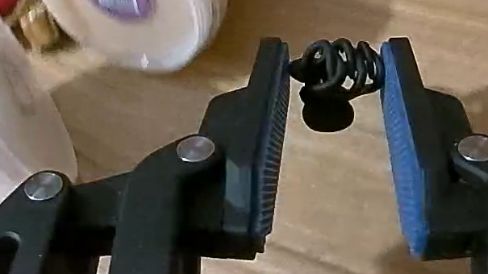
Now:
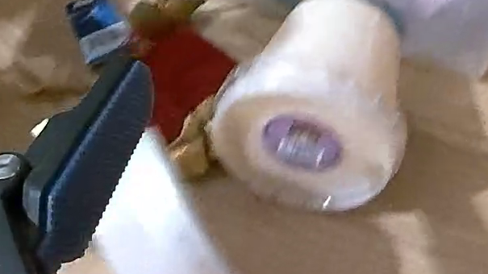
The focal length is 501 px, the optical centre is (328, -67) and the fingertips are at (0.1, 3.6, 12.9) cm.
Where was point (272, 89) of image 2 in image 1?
out of view
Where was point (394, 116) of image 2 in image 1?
out of view
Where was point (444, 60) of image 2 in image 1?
out of view
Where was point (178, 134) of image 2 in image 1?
[19, 1]
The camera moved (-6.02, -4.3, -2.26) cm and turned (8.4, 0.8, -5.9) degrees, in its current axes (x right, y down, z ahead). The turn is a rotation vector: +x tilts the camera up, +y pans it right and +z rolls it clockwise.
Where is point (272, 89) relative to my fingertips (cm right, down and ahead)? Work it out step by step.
Match in image 1: out of view, so can't triangulate
Depth by eye ≈ 15.0 cm
Right of the camera ≈ -1.8 cm
Down from the camera ≈ 4.9 cm
Offset = (right, down, depth) - fingertips = (-1.8, 4.9, 15.0) - (0.1, 3.6, 12.9) = (-1.9, 1.3, 2.1) cm
Between the fingers? no
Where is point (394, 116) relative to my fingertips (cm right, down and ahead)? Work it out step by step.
Match in image 1: out of view, so can't triangulate
Depth by eye ≈ 15.8 cm
Right of the camera ≈ 2.2 cm
Down from the camera ≈ 6.1 cm
Offset = (right, down, depth) - fingertips = (2.2, 6.1, 15.8) - (0.1, 3.6, 12.9) = (2.1, 2.5, 2.9) cm
Between the fingers? no
